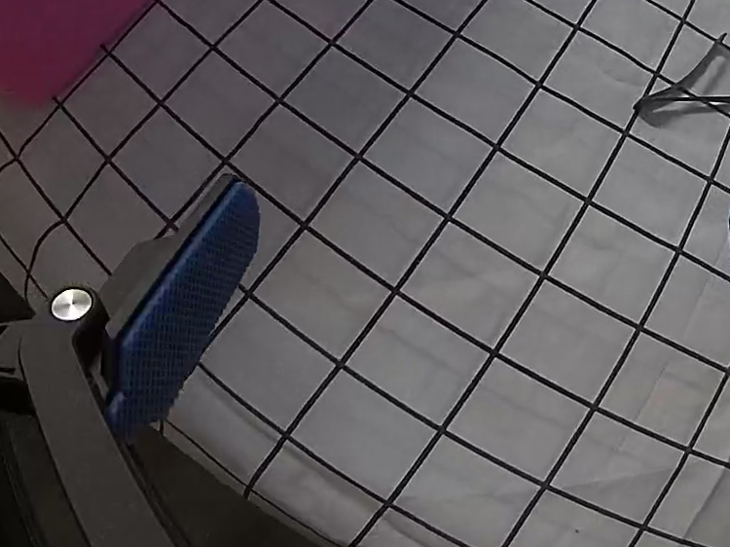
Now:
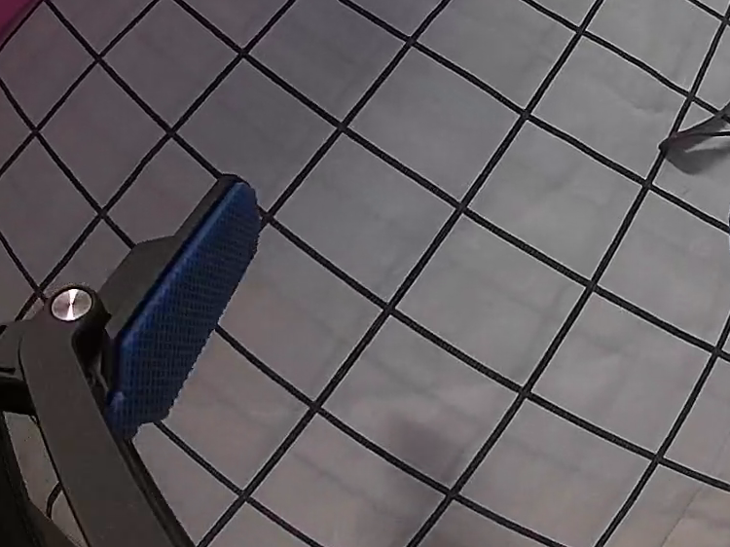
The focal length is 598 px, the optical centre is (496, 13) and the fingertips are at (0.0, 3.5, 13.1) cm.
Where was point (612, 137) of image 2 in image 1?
[600, 100]
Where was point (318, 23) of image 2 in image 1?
[387, 21]
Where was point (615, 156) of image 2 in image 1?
[602, 113]
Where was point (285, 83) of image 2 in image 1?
[366, 63]
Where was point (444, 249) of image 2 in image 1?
[486, 175]
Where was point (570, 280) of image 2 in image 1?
[573, 197]
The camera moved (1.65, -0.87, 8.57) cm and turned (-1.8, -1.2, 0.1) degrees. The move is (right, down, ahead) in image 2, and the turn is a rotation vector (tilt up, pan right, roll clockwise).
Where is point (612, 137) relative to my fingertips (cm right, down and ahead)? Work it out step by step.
Match in image 1: (600, 100)
Lens distortion: small
Corrected for the turn = (600, 100) rotated by (1.8, 1.2, -0.1) degrees = (613, 81)
Disparity in y = 81 - 137 = -56 px
Pixels from centre = 81 - 13 = 68 px
Depth = (focal length * move down - pixels from centre * move ahead) / disparity = (598 * (-0.87) - 68 * 8.57) / (-56) = (-520.26 - 582.76) / (-56) = -1103.02 / (-56) = 19.7 cm
Right of the camera ≈ 3.9 cm
Down from the camera ≈ 4.2 cm
Offset = (right, down, depth) - fingertips = (3.9, 4.2, 19.7) - (0.0, 3.5, 13.1) = (3.9, 0.7, 6.6) cm
If I closed now, would that point be between the fingertips? no
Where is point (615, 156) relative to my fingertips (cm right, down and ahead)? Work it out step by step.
Match in image 1: (602, 113)
Lens distortion: small
Corrected for the turn = (602, 113) rotated by (1.8, 1.2, -0.1) degrees = (615, 94)
Disparity in y = 94 - 156 = -62 px
Pixels from centre = 94 - 13 = 81 px
Depth = (focal length * move down - pixels from centre * move ahead) / disparity = (598 * (-0.87) - 81 * 8.57) / (-62) = (-520.26 - 694.17) / (-62) = -1214.43 / (-62) = 19.6 cm
Right of the camera ≈ 4.0 cm
Down from the camera ≈ 4.8 cm
Offset = (right, down, depth) - fingertips = (4.0, 4.8, 19.6) - (0.0, 3.5, 13.1) = (4.0, 1.3, 6.5) cm
If I closed now, would that point be between the fingertips? no
